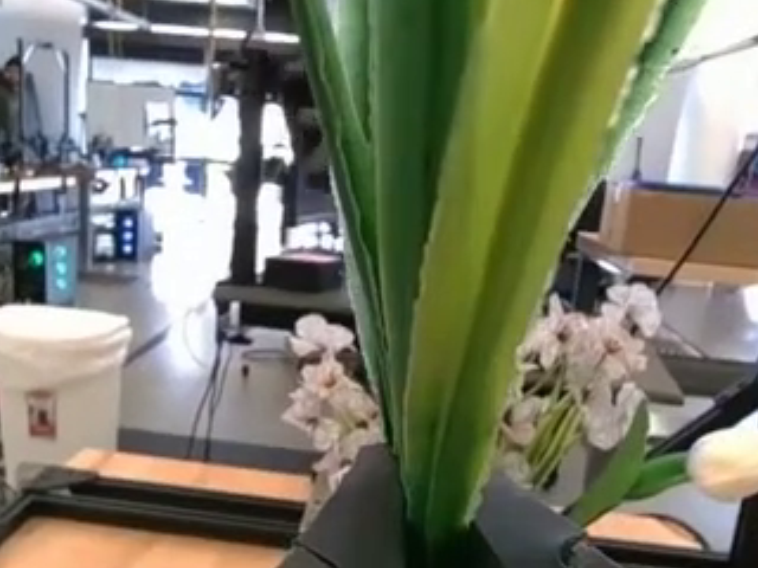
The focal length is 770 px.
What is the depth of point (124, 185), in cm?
517.8
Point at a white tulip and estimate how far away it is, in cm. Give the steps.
Location: (737, 460)
Edges: (737, 429), (737, 500)
Apparent span = 500 - 429 = 71 px
Physical span ≈ 3.4 cm
Distance from the camera = focal length × physical span / apparent span = 770 × 3.4 / 71 = 36.9 cm
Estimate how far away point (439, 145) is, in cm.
7.8
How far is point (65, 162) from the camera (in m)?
4.837
